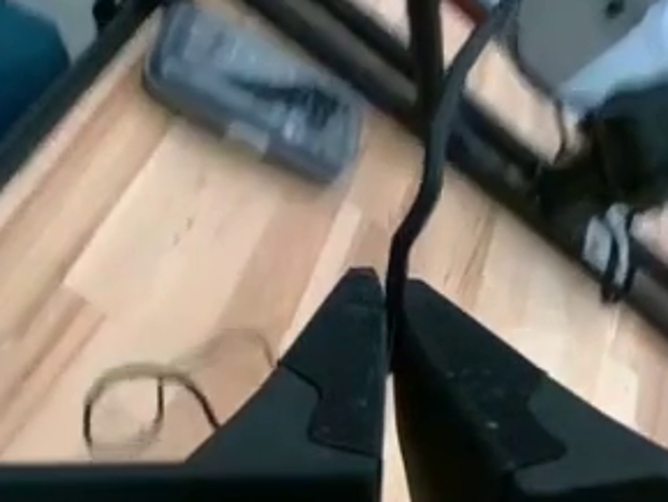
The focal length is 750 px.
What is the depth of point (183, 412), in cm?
40.7
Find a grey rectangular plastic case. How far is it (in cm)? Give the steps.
Location: (225, 77)
Endpoints: (156, 43), (356, 143)
Span in the image = √((356 − 156)² + (143 − 43)²) = 224 px
Actual span ≈ 15.5 cm
Depth = focal length × actual span ÷ span in the image = 750 × 15.5 ÷ 224 = 51.9 cm
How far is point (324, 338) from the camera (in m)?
0.082
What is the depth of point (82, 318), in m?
0.400
